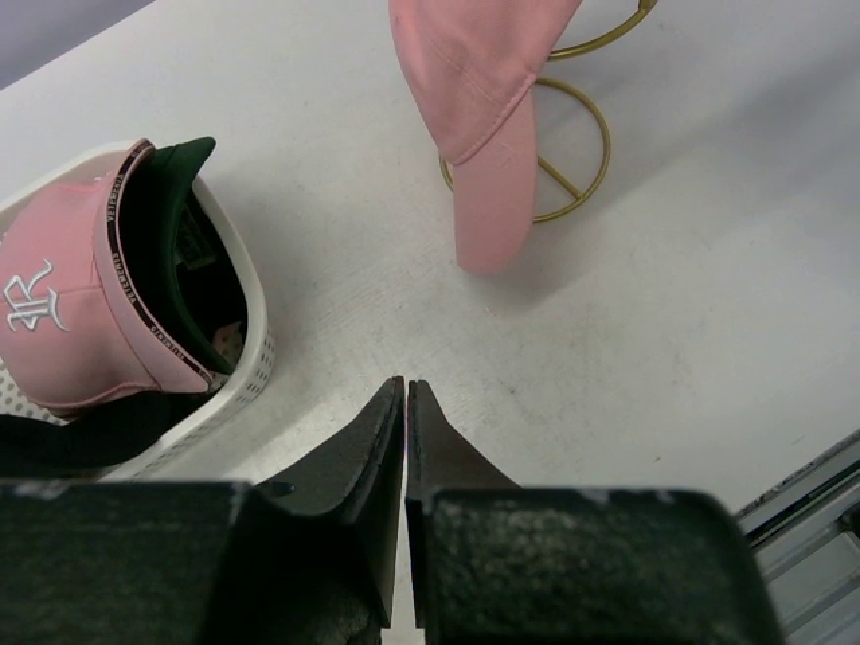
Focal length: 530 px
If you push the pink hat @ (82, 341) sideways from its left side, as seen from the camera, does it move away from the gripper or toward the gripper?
Toward the gripper.

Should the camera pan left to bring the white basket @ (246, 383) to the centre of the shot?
Yes.

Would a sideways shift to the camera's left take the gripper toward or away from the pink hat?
Toward.

